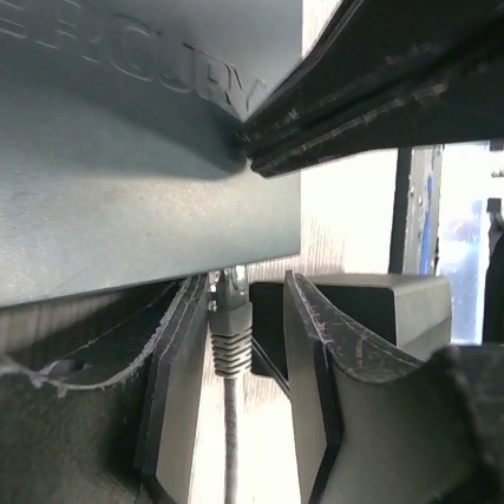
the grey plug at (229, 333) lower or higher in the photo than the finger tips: Lower.
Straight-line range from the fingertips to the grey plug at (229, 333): 1.7 centimeters.
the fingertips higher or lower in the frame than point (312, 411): Higher.
